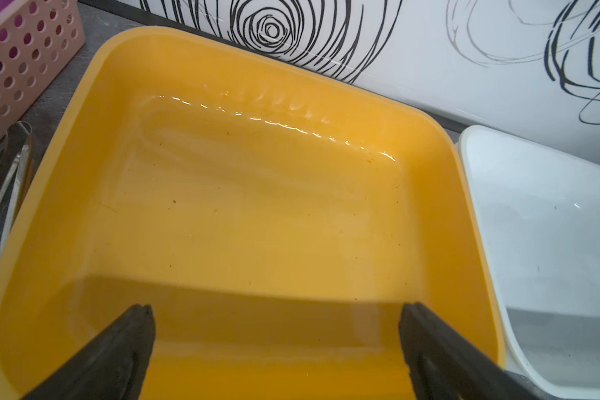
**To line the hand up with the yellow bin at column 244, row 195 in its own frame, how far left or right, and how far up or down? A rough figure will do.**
left: 1in, down: 2in

